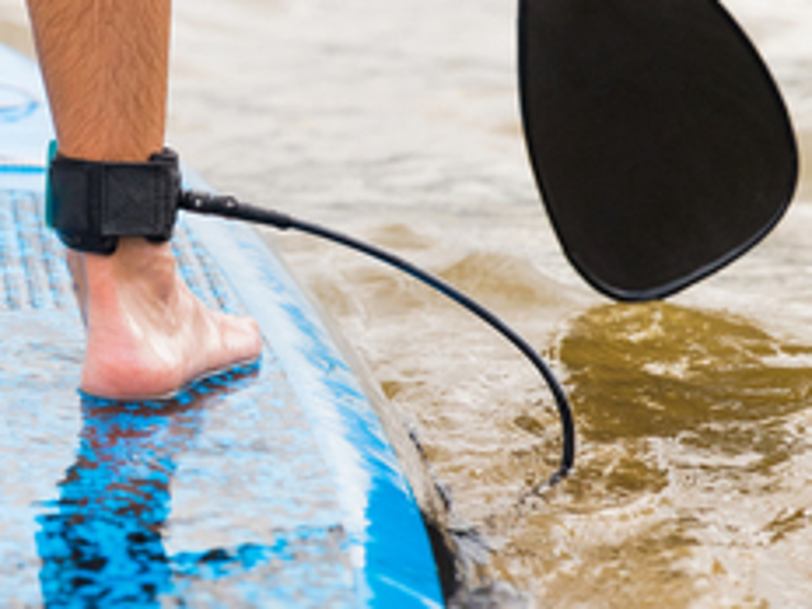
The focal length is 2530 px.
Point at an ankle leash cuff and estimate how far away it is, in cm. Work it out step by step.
Pixel: (110, 201)
Edge pixels: (47, 208), (176, 194)
Size in pixels = sqrt((176 - 47)^2 + (208 - 194)^2) = 130 px
Real size ≈ 8.1 cm
Distance from the camera = focal length * real size / size in pixels = 2530 * 8.1 / 130 = 157.6 cm
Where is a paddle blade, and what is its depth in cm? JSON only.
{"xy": [631, 85], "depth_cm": 167.1}
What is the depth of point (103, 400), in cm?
159.5
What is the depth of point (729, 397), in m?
1.90
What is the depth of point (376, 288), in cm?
218.3
